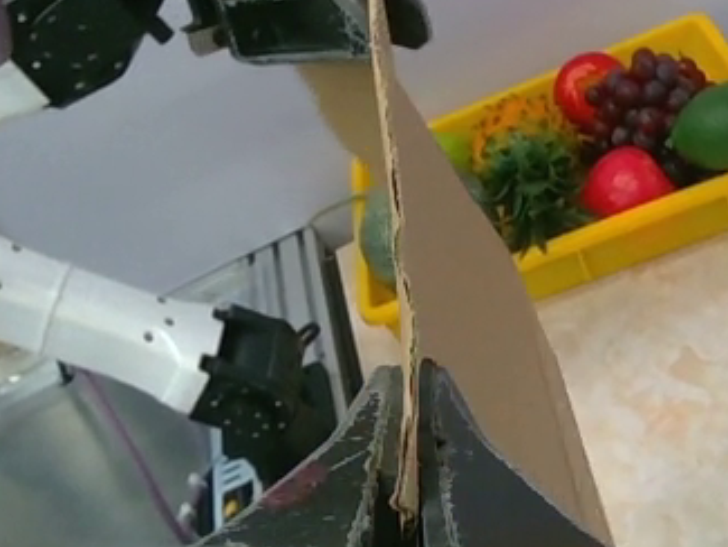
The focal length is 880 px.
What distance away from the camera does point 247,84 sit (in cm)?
85.0

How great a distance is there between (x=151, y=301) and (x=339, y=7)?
0.380 metres

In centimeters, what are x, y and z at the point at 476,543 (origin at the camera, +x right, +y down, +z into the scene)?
(1.0, 2.4, 7.7)

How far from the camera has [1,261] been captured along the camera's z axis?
59.4cm

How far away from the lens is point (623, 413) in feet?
2.036

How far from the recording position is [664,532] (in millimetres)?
547

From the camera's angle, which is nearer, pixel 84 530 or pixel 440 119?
pixel 84 530

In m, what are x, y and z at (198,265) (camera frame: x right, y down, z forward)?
(-0.178, -0.009, 0.974)

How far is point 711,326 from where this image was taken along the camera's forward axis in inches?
25.08

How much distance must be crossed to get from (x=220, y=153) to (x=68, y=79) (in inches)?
17.69

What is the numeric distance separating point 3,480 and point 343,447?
88.3cm

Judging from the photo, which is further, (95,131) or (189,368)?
(95,131)

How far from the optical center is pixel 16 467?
900 mm

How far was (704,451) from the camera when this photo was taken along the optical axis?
0.571 metres

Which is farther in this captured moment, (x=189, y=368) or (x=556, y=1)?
(x=556, y=1)

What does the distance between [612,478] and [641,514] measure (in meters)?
0.035

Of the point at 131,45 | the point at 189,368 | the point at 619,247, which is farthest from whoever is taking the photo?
the point at 619,247

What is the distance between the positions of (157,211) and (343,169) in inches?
7.73

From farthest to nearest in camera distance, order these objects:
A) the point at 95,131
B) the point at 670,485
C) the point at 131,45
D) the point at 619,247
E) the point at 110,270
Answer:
the point at 110,270
the point at 95,131
the point at 619,247
the point at 670,485
the point at 131,45

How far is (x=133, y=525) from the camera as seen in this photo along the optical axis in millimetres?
769

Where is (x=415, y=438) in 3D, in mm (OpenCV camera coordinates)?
(7, 20, 110)

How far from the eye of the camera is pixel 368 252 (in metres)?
0.737

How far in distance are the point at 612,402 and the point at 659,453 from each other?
0.191 feet
